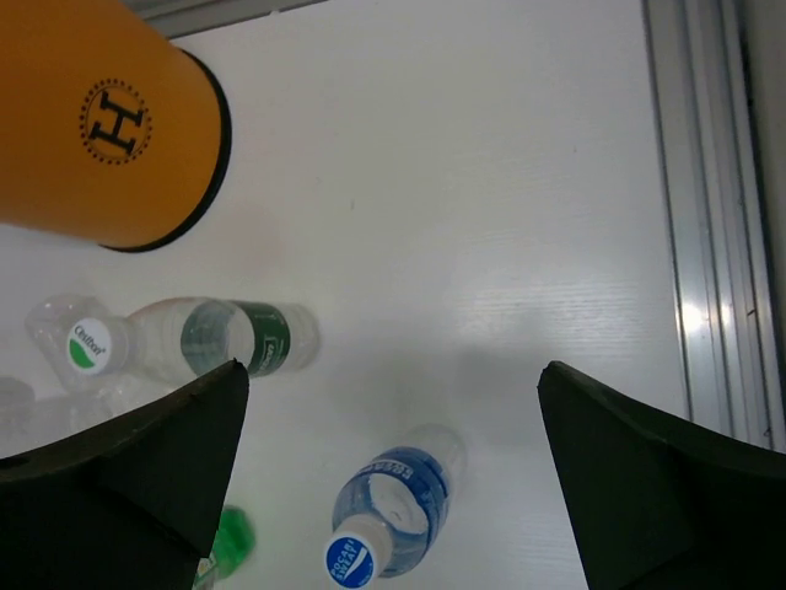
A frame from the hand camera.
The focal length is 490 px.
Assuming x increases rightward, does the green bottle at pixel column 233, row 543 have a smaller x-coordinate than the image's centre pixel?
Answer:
yes
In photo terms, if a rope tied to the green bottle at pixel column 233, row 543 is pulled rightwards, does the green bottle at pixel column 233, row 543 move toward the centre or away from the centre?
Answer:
toward the centre
